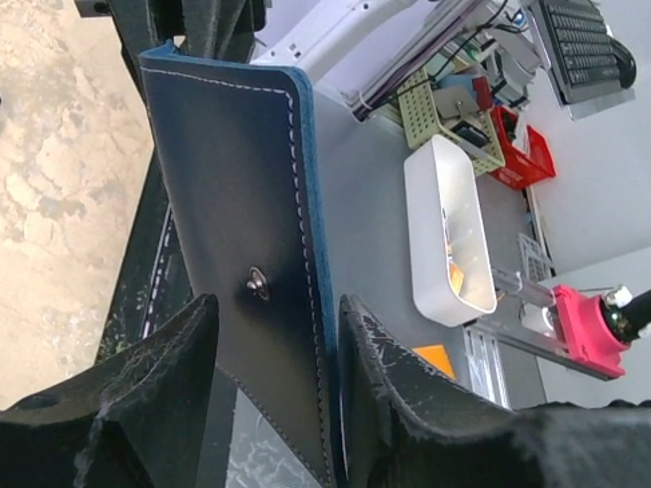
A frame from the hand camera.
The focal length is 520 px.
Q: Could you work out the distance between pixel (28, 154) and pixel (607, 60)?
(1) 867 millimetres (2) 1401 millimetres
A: (1) 867 millimetres
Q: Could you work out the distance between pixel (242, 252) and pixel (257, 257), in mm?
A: 8 millimetres
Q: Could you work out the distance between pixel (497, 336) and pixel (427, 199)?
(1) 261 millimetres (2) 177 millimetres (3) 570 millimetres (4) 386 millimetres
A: (1) 261 millimetres
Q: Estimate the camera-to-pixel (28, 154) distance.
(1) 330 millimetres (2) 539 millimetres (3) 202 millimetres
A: (2) 539 millimetres
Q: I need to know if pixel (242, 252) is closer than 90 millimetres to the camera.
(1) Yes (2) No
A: (2) No
